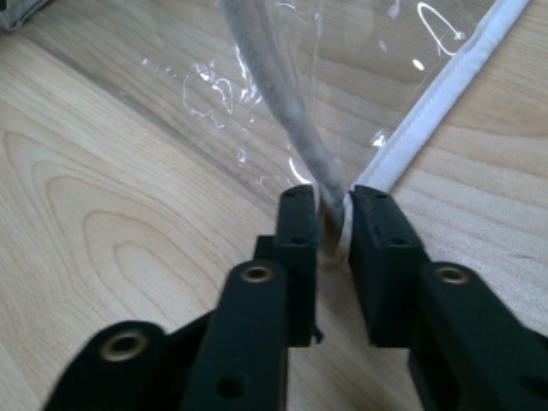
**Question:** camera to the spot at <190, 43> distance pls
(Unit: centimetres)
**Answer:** 18.5 centimetres

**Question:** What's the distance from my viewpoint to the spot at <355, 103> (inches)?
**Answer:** 5.6 inches

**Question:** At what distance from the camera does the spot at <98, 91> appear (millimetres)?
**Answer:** 184 millimetres

